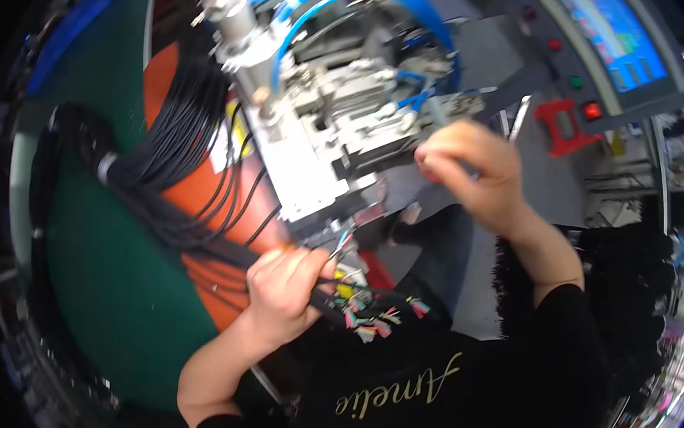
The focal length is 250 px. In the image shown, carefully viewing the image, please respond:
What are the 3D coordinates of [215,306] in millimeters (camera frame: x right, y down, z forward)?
(-163, 114, 268)

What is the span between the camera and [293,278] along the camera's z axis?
0.644 ft

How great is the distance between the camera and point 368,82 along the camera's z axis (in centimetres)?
25.7

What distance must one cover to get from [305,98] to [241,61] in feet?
0.391

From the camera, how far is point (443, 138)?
173mm

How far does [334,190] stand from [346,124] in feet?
0.262

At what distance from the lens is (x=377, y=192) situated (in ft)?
1.402

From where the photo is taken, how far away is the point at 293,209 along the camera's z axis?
0.209 metres

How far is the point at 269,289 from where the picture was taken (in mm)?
193

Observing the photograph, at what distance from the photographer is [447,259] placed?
0.565 metres

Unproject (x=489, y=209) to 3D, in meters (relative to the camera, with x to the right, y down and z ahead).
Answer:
(0.121, -0.005, 0.176)

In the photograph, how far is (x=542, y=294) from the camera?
24.3 cm

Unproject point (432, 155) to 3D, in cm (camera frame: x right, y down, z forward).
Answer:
(6.9, -4.6, 17.8)

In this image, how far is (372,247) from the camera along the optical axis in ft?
3.502
